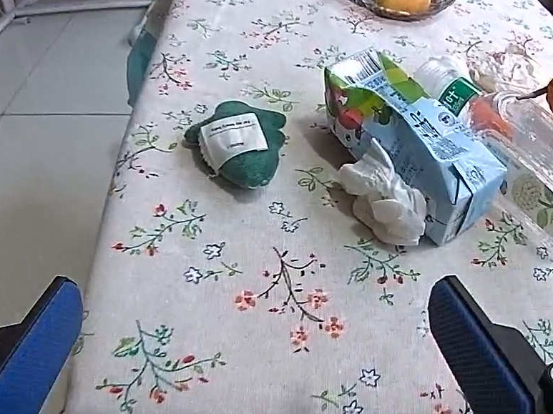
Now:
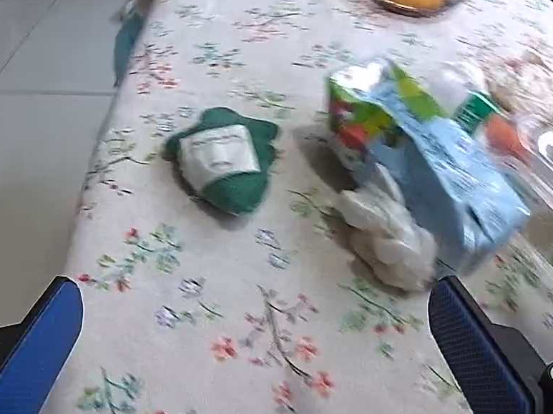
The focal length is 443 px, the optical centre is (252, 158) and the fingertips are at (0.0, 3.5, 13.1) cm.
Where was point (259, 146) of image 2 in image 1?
[269, 131]
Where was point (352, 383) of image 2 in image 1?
[359, 326]
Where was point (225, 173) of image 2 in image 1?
[241, 152]
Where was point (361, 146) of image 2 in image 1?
[357, 125]
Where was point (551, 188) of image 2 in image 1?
[533, 158]
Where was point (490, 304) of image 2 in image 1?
[482, 262]
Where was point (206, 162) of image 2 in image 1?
[223, 144]
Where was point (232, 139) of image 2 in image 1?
[245, 124]
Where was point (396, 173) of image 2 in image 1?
[388, 145]
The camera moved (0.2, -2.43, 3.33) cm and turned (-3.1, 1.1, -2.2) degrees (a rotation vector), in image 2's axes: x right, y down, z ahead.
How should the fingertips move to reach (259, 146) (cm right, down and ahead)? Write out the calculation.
Match in image 1: (269, 131)
Lens distortion: small
With the camera's turn undone = (269, 131) rotated by (3.1, -1.1, 2.2) degrees = (262, 107)
Shift in y = 107 − 146 = -39 px
Pixels from centre = 107 − 158 = -51 px
Depth = (focal length × move down − pixels from centre × move ahead) / shift = (443 × (-2.43) − (-51) × 3.33) / (-39) = (-1076.49 − (-169.83)) / (-39) = -906.66 / (-39) = 23.2 cm
Right of the camera = (x − centre x) × depth / focal length = (259 − 252) × 23.2 / 443 = 0.4 cm
Down from the camera = (y − centre y) × depth / focal length = (146 − 158) × 23.2 / 443 = -0.6 cm
Offset = (right, down, depth) − fingertips = (0.4, -0.6, 23.2) − (0.0, 3.5, 13.1) = (0.4, -4.1, 10.1) cm
Between the fingers? no
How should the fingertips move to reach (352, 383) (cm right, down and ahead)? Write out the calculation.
Match in image 1: (359, 326)
Lens distortion: too large to triangulate
Depth ≈ 16.7 cm
Right of the camera ≈ 4.2 cm
Down from the camera ≈ 9.6 cm
Offset = (right, down, depth) − fingertips = (4.2, 9.6, 16.7) − (0.0, 3.5, 13.1) = (4.2, 6.1, 3.6) cm
Between the fingers? no
